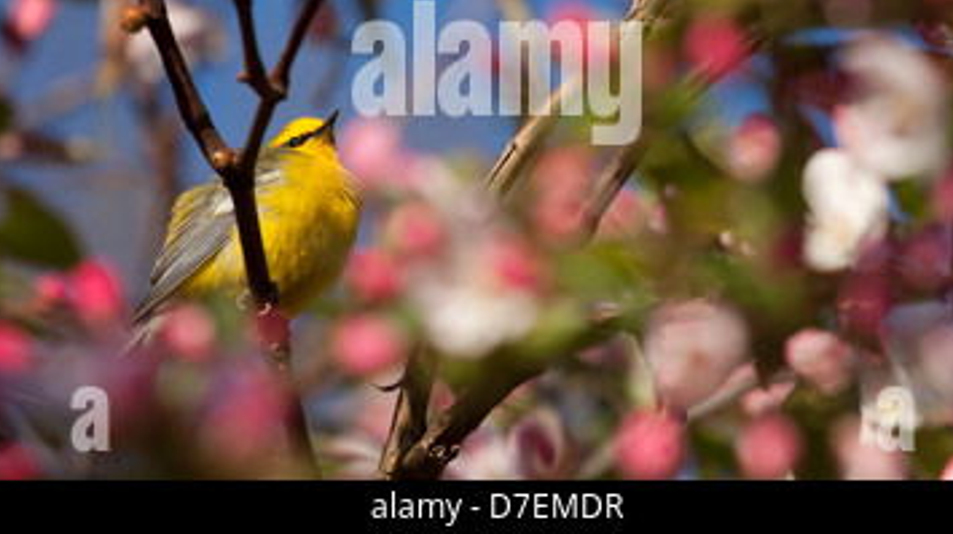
The distance from the camera to the pink blossom @ (693, 350) is 0.686 meters.
The estimated depth of the white blossom @ (895, 111) from the camera is 0.651 meters.
The camera depth at the spot at (906, 92) is 0.641 meters.
Seen from the camera, the tree branch @ (315, 4) lies at a depth of 0.679 meters.
Of the brown branch @ (487, 393) and the spot at (820, 6), the one farther from the camera is the brown branch @ (487, 393).
From where the picture was taken, the spot at (863, 197) is about 0.667 meters away.
The white blossom @ (895, 111) and the brown branch @ (487, 393) are 0.180 meters apart.
Along the camera's viewing axis, the spot at (41, 240) is 1.039 meters out.
